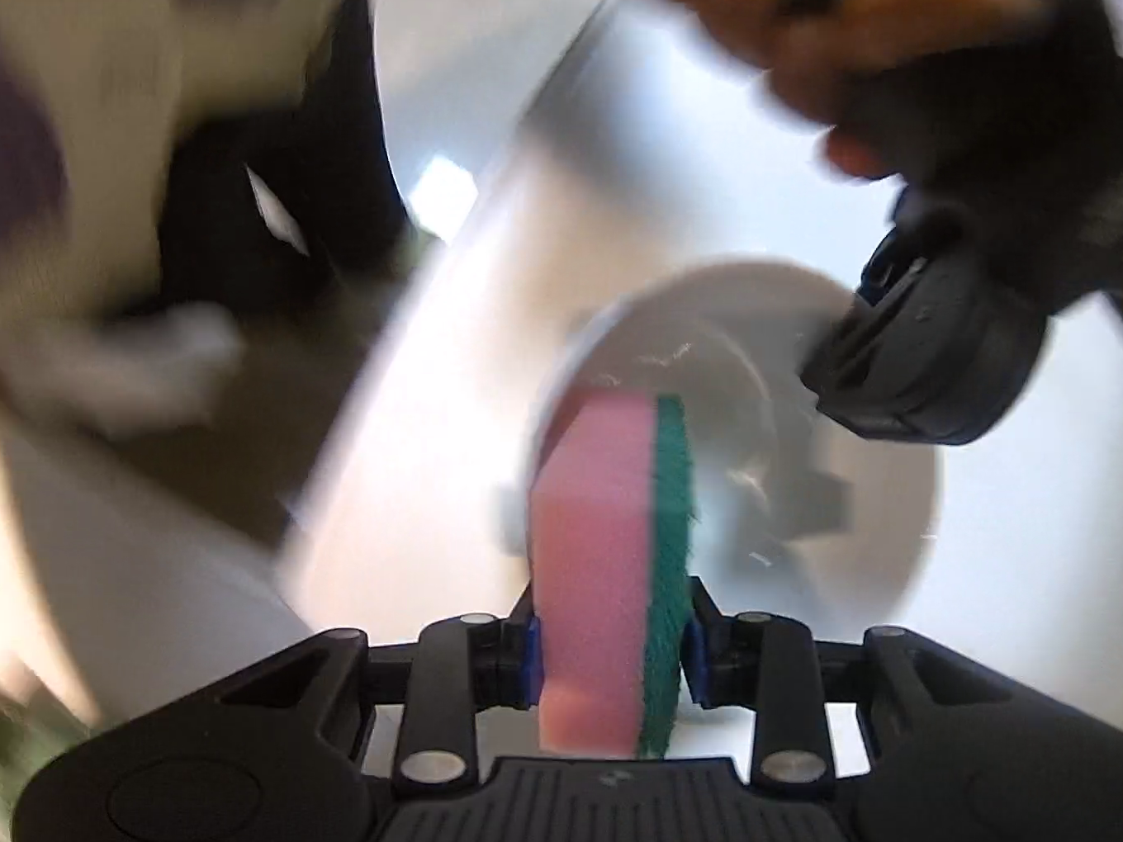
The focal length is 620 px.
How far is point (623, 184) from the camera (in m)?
0.255
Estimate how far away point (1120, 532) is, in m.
0.384
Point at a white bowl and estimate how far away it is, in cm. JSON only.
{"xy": [812, 519], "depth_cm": 26.2}
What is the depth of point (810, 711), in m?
0.067
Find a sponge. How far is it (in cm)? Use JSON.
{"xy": [611, 493], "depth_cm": 11.1}
